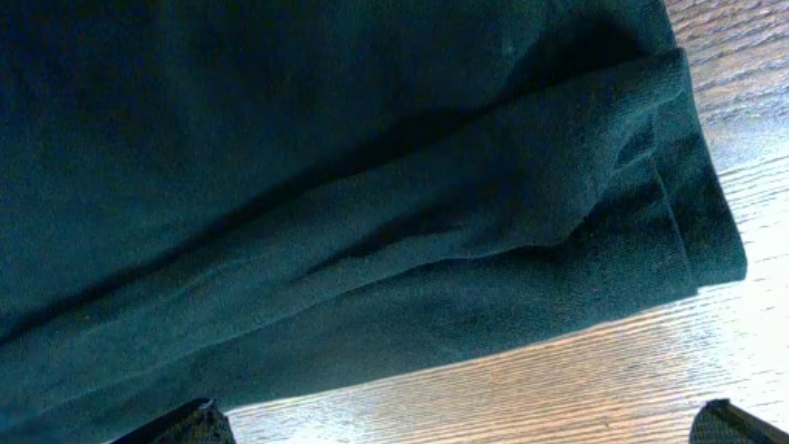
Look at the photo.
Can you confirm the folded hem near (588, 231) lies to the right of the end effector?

Yep

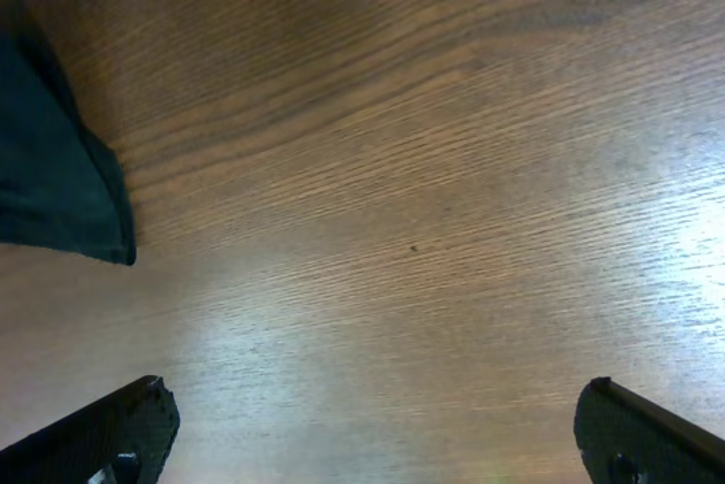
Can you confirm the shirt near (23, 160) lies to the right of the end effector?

Nope

